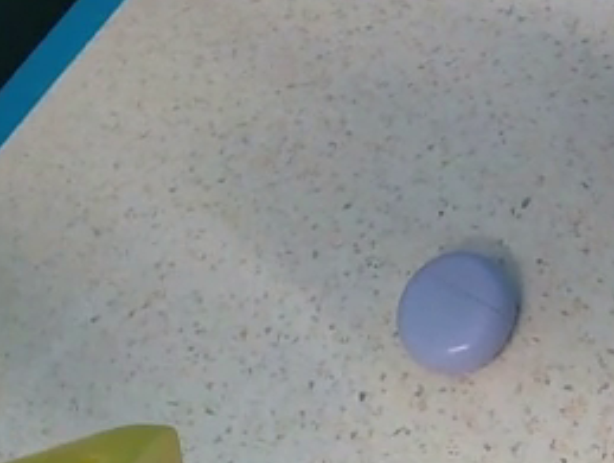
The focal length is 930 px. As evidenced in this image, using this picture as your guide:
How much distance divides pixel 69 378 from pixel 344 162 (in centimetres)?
18.1

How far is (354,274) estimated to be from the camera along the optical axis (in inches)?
16.85

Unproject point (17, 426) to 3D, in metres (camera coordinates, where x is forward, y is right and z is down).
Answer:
(0.515, -0.146, 0.098)

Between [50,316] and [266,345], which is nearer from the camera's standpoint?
[266,345]

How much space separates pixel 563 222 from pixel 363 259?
0.317ft

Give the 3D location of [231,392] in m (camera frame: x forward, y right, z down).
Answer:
(0.438, -0.033, 0.071)

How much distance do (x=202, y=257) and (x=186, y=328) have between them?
0.128ft

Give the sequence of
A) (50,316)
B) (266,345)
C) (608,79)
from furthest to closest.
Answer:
(50,316), (266,345), (608,79)

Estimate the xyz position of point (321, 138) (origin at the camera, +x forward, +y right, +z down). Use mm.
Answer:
(484, 8, -48)

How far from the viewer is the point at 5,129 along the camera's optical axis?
27.46 inches

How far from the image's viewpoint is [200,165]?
0.53 metres

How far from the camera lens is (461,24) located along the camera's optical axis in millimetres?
463

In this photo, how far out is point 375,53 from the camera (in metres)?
0.49

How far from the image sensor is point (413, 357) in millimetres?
371

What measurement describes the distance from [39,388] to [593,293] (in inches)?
11.99

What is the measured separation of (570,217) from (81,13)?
477mm

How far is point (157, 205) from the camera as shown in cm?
53.7

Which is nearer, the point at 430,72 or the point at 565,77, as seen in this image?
the point at 565,77

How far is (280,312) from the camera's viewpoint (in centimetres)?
44.4

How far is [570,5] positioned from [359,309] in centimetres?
17.4

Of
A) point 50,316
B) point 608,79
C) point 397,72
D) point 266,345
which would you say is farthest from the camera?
point 50,316

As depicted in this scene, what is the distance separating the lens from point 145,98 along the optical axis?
23.46 inches
